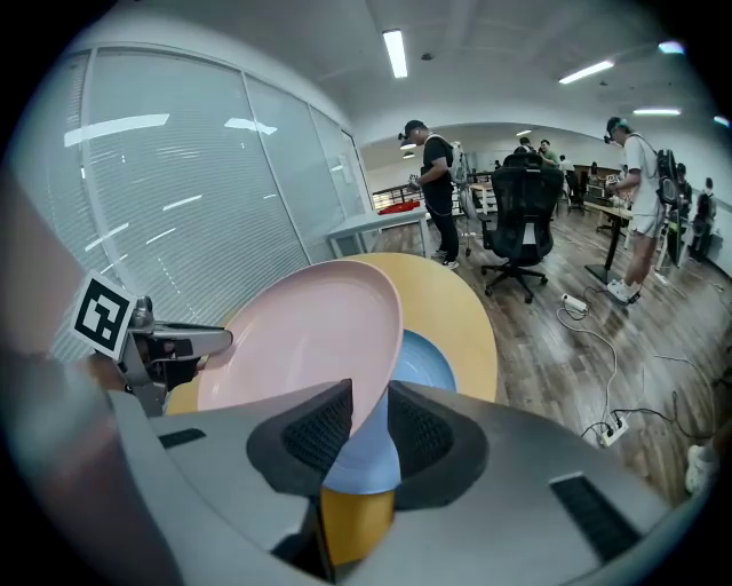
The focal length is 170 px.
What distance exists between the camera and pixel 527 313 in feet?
3.58

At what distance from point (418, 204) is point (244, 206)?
5.506 ft

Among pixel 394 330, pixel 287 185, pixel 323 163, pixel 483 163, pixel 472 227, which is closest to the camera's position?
pixel 394 330

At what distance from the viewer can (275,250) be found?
109.8cm

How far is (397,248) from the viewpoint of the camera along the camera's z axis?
3.12m

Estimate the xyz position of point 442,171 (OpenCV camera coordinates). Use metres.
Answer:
(0.700, -1.157, 1.341)

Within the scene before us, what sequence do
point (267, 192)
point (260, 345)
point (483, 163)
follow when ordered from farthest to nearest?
point (483, 163)
point (267, 192)
point (260, 345)

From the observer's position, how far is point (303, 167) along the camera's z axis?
56.26 inches

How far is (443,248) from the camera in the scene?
2.26 metres

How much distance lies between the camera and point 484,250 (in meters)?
2.18

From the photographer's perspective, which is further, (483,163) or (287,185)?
(483,163)

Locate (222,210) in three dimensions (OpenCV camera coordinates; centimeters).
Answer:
(-79.1, -46.2, 72.3)

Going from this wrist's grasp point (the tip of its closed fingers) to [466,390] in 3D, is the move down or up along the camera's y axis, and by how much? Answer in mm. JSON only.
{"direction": "down", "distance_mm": 82}

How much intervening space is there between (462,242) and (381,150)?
3.74 meters

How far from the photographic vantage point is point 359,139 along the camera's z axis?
11.101ft

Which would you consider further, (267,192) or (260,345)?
(267,192)

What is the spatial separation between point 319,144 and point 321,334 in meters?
2.55

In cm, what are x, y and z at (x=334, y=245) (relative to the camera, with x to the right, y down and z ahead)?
(-35.8, -53.5, 182.5)

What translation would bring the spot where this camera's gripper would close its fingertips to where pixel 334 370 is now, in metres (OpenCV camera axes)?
(-0.023, 0.016, 0.041)

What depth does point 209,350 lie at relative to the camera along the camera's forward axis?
0.16 meters

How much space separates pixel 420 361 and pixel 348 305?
156 millimetres

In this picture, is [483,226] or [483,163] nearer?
[483,226]

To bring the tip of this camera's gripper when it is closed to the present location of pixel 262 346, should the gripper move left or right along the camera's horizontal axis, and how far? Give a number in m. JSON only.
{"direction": "left", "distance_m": 0.118}

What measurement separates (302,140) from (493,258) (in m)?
2.66

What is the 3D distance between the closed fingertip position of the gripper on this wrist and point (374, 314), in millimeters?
64

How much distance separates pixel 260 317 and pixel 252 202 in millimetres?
1115

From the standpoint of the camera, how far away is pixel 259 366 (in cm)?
16.7
